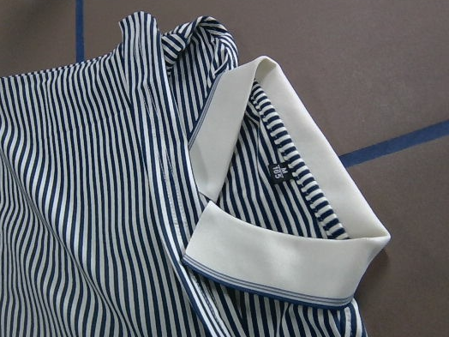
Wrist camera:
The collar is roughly 12.0 cm across.
